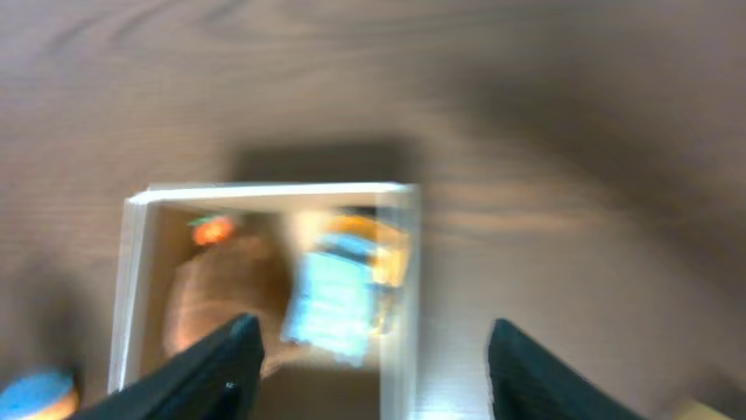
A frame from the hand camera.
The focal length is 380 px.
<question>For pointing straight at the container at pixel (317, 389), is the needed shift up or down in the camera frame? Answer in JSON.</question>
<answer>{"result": "down"}</answer>
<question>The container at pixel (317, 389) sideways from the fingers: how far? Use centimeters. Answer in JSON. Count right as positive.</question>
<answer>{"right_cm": -4.5}</answer>
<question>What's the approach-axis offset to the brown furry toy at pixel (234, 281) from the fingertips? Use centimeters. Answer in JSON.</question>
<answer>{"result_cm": 15.5}</answer>
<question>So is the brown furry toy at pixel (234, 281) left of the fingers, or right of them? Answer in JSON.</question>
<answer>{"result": "left"}</answer>
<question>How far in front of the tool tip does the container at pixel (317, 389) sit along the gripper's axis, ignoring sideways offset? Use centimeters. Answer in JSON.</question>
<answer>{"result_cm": 15.3}</answer>
